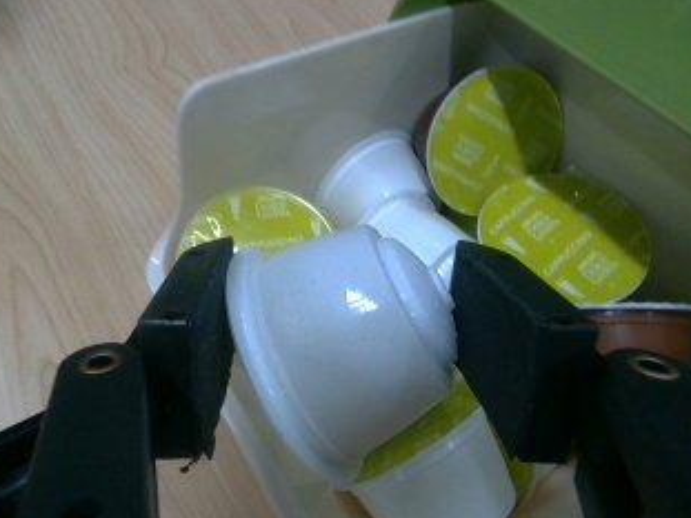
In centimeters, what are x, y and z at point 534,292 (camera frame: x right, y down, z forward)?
(3.0, 0.5, 8.1)

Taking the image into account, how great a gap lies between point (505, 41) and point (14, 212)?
0.225 metres

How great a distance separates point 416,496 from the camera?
12.6 centimetres

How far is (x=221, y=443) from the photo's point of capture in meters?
0.177

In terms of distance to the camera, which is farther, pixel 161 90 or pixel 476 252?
pixel 161 90

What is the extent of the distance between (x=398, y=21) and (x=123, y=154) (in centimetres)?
16.6

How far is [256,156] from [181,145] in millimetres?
30

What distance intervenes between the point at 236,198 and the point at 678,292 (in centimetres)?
15.0

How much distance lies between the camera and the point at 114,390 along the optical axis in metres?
0.058

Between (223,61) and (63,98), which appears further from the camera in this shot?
(223,61)

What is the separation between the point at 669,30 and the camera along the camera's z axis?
160mm

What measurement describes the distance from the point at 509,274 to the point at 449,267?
0.067m

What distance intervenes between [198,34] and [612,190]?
10.86 inches

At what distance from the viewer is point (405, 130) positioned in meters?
0.194

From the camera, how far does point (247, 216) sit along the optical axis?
15.6cm

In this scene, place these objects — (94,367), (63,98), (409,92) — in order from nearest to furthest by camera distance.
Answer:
(94,367), (409,92), (63,98)

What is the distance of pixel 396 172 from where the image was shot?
0.181 metres

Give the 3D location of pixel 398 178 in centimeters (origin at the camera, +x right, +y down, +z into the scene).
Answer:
(1.9, -2.9, 18.0)

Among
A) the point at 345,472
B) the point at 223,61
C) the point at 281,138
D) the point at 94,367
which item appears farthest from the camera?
the point at 223,61

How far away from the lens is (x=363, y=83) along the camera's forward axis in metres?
0.162

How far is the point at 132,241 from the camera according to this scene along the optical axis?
0.717 ft

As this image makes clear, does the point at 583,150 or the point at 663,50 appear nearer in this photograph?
the point at 663,50

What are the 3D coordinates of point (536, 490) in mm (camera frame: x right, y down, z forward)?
(52, 63, 138)
